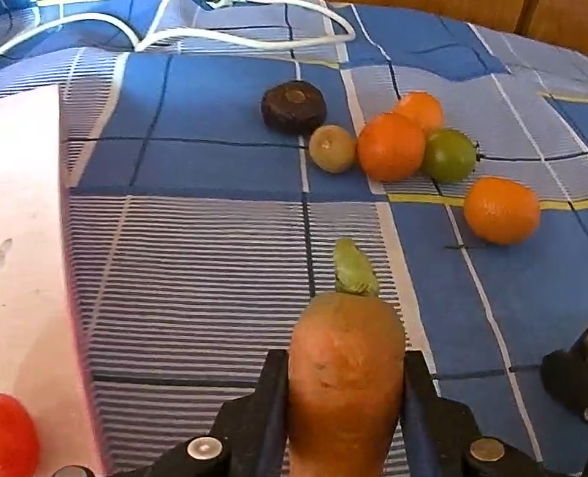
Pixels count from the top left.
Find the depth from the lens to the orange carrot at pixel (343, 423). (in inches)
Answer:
About 3.8 in
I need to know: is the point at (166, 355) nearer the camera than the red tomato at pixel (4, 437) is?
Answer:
No
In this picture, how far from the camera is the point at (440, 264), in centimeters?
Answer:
About 20.5 cm
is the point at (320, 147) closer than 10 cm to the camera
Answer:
No
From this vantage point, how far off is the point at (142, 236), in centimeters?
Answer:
About 20.4 cm
